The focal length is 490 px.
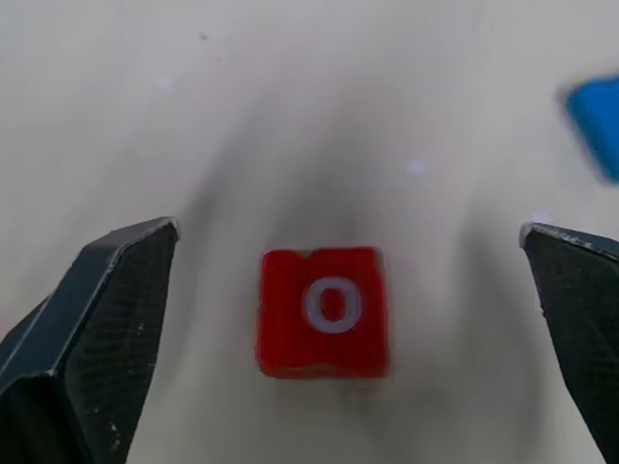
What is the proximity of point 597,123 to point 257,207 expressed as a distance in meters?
0.095

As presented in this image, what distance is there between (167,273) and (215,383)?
33 mm

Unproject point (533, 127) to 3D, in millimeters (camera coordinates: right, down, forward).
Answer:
(62, -29, 139)

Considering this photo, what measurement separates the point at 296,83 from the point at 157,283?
89 millimetres

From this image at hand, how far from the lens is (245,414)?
11.1 cm

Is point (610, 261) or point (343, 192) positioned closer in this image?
point (610, 261)

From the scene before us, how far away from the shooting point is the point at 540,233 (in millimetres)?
98

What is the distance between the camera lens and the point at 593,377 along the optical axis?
82 mm

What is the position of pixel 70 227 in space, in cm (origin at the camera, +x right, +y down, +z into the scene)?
(-7.0, -0.1, 13.7)

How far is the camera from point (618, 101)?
0.138 meters

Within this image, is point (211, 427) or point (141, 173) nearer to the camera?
point (211, 427)

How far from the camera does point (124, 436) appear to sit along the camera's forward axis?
71mm

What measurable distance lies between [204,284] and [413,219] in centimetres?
5.7

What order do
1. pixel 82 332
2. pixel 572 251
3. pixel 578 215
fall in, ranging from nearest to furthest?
pixel 82 332 < pixel 572 251 < pixel 578 215

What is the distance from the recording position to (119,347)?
7.1 centimetres

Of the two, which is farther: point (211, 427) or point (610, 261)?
point (211, 427)

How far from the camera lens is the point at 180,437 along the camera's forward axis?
110mm

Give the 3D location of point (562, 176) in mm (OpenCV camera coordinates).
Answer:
(66, -15, 132)

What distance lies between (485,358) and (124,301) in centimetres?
7.9

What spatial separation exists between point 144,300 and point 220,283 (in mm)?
44

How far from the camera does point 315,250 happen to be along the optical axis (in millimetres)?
119

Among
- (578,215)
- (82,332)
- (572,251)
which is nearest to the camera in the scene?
(82,332)

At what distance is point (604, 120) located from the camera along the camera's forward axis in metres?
0.137
